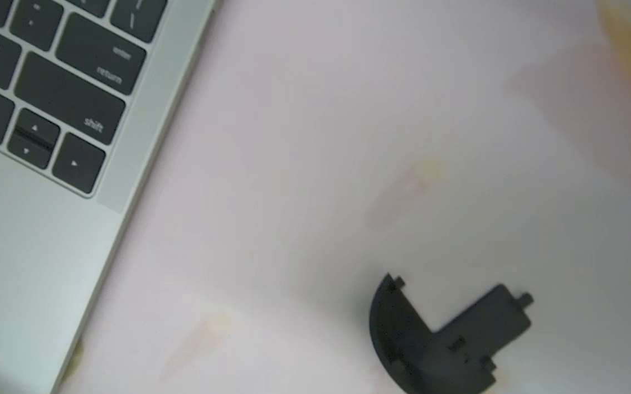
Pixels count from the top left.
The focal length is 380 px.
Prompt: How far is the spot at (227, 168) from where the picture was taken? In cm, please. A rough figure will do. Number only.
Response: 14

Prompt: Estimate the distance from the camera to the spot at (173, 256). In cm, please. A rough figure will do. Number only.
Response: 14

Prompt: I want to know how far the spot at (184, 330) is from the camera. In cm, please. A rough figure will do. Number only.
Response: 15

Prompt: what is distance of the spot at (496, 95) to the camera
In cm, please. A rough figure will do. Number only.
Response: 15

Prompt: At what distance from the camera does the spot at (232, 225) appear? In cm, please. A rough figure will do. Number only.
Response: 14

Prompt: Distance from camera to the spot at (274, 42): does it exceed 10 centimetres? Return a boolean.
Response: true

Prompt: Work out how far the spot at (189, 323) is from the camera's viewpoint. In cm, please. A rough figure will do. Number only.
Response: 15

